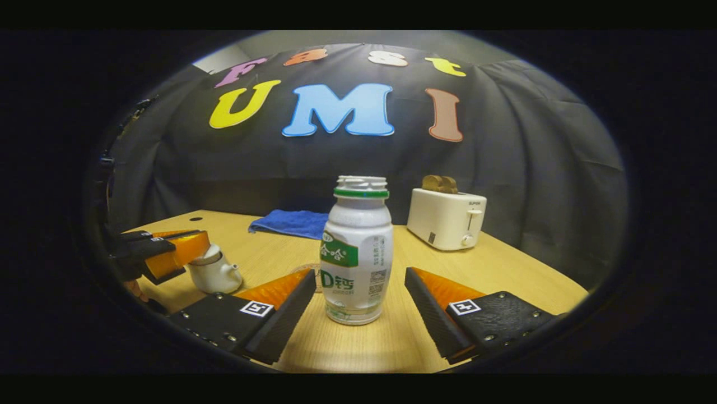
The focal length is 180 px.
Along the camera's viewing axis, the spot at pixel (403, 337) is 5.5 inches out.
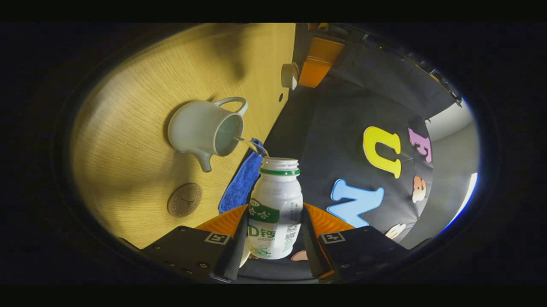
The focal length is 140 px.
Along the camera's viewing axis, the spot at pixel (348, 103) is 27.2 inches out.
